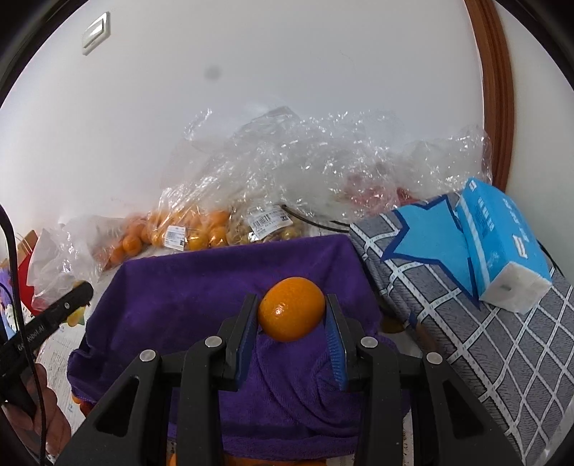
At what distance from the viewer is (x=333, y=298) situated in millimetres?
105

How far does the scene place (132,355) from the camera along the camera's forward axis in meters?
0.18

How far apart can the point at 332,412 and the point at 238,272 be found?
0.18 meters

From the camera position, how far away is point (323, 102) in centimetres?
31.6

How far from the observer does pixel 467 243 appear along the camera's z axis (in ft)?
0.64

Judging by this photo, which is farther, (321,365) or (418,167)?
(418,167)

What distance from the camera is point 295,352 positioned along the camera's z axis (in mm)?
167

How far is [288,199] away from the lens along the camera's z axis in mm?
312

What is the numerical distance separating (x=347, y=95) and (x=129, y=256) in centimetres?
49.0

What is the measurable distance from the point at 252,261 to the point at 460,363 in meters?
0.23

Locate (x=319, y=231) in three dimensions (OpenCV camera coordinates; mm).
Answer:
(40, -3, 274)

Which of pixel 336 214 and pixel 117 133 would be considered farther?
pixel 117 133

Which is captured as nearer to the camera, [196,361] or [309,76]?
[196,361]

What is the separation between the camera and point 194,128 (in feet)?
1.10

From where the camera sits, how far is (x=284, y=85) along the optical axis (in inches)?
11.86

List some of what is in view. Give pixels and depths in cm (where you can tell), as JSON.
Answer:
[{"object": "bright orange", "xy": [291, 313], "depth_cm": 9.8}, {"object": "blue tissue pack", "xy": [499, 244]}, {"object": "grey checked cloth", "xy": [485, 341]}]

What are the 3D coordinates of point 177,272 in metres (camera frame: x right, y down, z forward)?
(-0.146, 0.051, 0.265)

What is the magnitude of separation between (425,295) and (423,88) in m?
0.37
